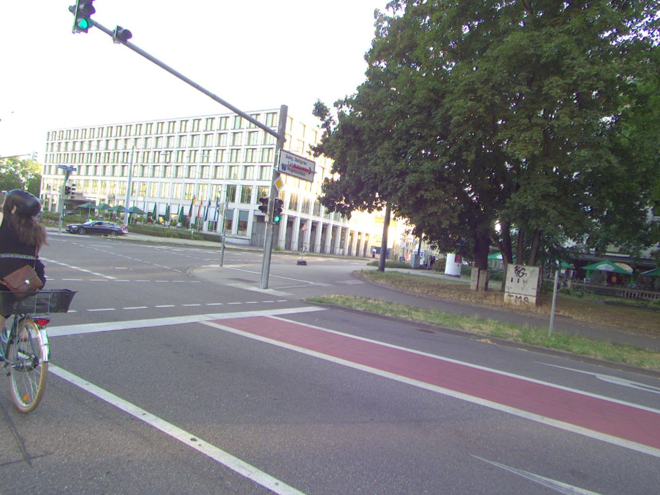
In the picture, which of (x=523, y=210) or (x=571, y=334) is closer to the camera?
(x=571, y=334)

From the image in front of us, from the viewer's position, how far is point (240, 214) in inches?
2855

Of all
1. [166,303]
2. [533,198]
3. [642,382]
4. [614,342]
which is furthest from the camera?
[533,198]

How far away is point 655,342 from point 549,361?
624 centimetres

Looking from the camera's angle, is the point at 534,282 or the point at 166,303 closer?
the point at 166,303

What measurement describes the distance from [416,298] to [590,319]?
607 centimetres

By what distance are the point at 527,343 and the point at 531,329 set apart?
89.9 inches

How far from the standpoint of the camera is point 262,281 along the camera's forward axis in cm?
1702

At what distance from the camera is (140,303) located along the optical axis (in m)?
8.78

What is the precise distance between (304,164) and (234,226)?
60.1m

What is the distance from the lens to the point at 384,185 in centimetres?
1529

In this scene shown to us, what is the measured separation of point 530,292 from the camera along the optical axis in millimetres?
15362

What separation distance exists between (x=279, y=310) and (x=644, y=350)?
9.44 metres

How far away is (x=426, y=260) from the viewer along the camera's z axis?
53663 millimetres

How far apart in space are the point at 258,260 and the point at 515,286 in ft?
63.5

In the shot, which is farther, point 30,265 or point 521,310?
point 521,310

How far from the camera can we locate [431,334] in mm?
9676

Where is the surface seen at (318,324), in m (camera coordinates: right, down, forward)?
(-0.27, 1.66, 9.11)

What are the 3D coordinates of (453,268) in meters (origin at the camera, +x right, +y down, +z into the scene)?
(11.17, 1.82, 36.42)

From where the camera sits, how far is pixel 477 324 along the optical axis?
11332 mm

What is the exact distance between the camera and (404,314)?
1175 centimetres

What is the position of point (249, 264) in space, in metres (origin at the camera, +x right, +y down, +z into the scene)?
(-5.02, 1.03, 25.40)

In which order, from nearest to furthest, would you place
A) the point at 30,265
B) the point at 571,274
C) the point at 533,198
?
the point at 30,265, the point at 533,198, the point at 571,274
